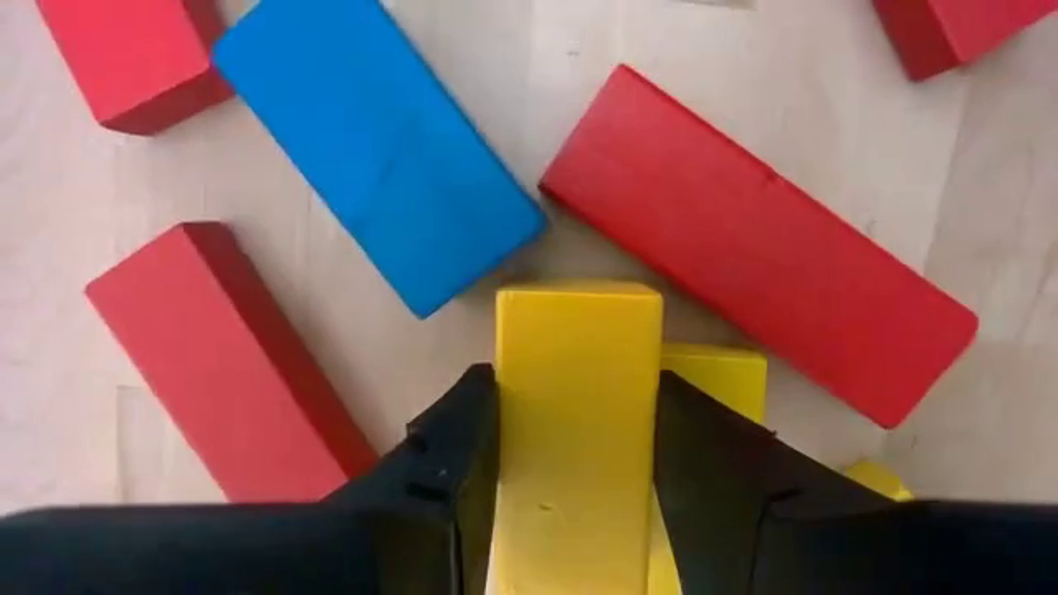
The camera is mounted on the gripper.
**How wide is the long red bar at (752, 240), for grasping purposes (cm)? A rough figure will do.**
3cm.

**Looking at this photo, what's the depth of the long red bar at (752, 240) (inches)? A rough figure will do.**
4in.

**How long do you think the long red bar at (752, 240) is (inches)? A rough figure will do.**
4in.

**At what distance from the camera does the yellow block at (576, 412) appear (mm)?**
91mm.

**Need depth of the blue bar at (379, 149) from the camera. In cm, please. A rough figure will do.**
10cm.

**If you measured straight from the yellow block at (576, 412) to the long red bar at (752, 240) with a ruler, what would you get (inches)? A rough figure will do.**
2in.

